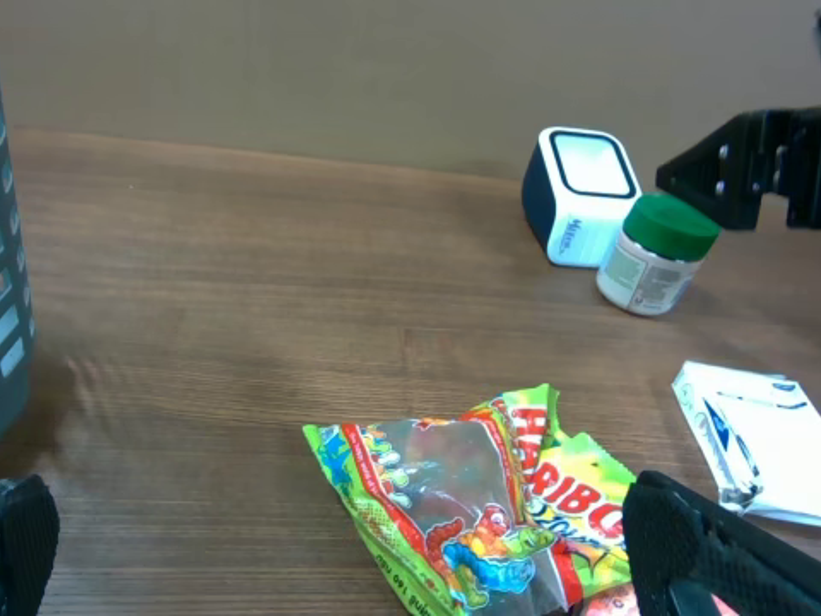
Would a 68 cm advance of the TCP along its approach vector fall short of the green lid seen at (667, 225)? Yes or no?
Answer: no
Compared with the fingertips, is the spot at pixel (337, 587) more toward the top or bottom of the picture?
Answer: The spot at pixel (337, 587) is closer to the bottom edge than the fingertips.
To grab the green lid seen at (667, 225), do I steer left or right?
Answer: My answer: right.
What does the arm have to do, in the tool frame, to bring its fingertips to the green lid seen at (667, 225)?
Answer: Go 24.8 cm to the right, 5.6 cm down and 33.8 cm forward.
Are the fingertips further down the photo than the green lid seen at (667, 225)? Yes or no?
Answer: Yes.
